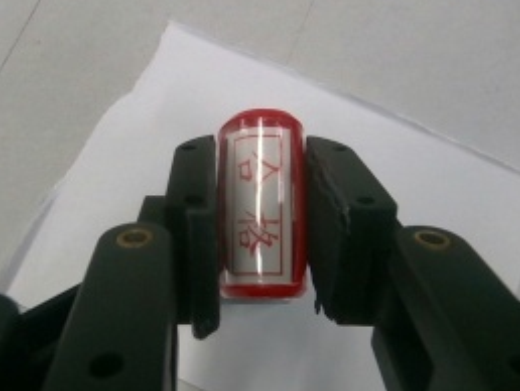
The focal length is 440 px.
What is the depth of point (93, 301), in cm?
6.5
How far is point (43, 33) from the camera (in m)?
0.15
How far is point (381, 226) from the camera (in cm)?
8.3
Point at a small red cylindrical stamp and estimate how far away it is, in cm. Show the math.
Position in the image: (261, 138)
Edges: (262, 109), (262, 297)
Size in the image = 297 − 109 = 188 px
True size ≈ 4.6 cm
Distance = focal length × true size / size in the image = 440 × 4.6 / 188 = 10.8 cm
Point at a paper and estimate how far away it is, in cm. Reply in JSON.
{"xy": [287, 363], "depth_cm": 13.7}
